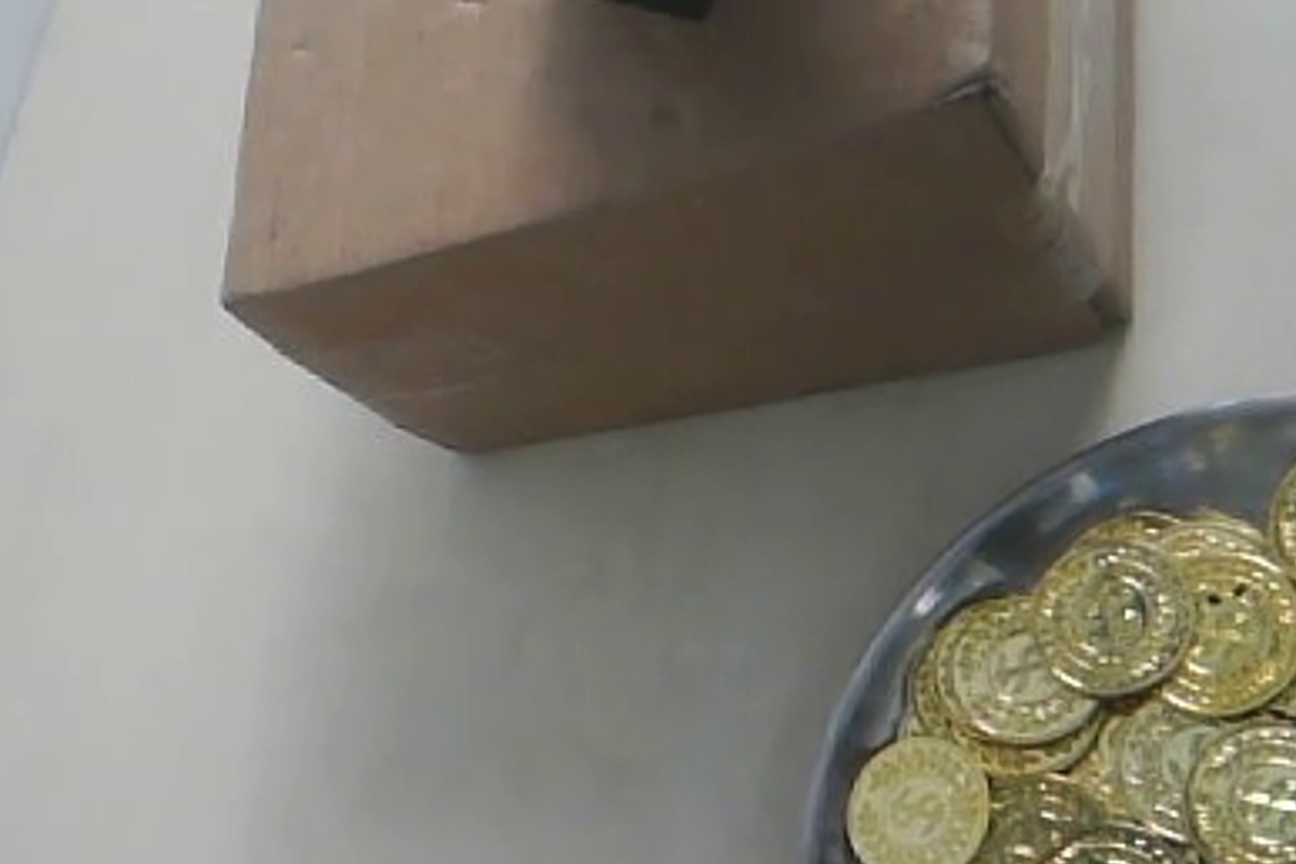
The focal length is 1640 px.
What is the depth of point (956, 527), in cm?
39.7
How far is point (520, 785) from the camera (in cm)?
45.2
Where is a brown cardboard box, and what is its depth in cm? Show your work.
Position in the image: (534, 216)
Opposite edges: (239, 194), (1126, 194)
Size in pixels = 1126 - 239 = 887 px
Real size ≈ 21.0 cm
Depth = focal length * real size / size in pixels = 1640 * 21.0 / 887 = 38.8 cm
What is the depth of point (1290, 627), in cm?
34.0
